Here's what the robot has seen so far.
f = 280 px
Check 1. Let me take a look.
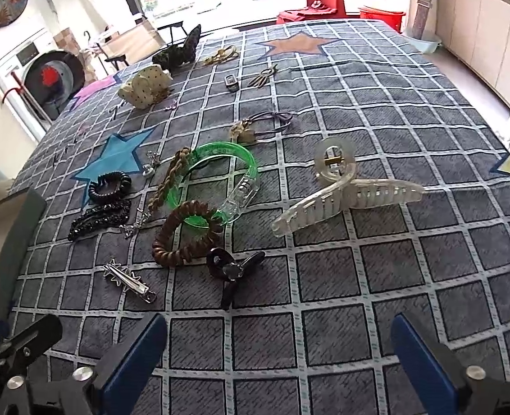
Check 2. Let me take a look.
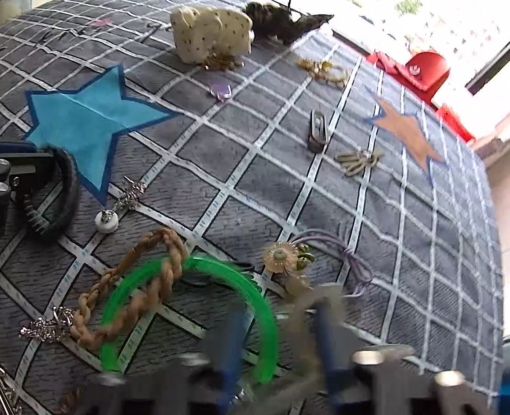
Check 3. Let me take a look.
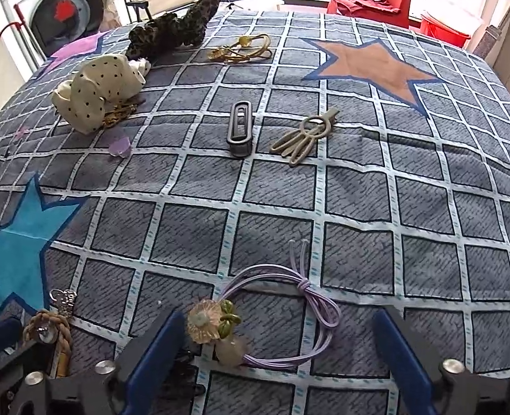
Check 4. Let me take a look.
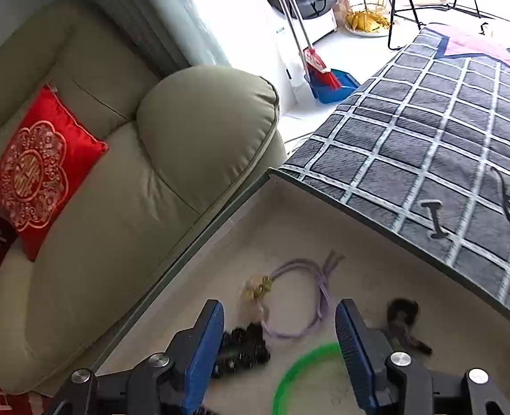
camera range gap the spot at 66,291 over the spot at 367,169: 23.1 centimeters
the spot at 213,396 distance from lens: 14.2 centimeters
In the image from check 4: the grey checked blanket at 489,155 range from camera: 16.1 centimeters
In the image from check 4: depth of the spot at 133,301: 45.7 centimeters
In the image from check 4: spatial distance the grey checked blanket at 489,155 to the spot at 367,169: 10.8 centimeters
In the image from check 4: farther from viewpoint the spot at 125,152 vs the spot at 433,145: the spot at 125,152
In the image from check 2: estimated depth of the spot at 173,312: 11.8 centimeters
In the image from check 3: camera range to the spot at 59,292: 12.6 centimeters
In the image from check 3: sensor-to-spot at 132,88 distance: 20.0 centimeters
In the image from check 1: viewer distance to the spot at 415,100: 25.6 centimeters
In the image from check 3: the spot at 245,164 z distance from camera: 16.3 centimeters
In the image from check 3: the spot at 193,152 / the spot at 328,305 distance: 12.1 centimeters
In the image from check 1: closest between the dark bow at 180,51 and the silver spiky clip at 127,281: the silver spiky clip
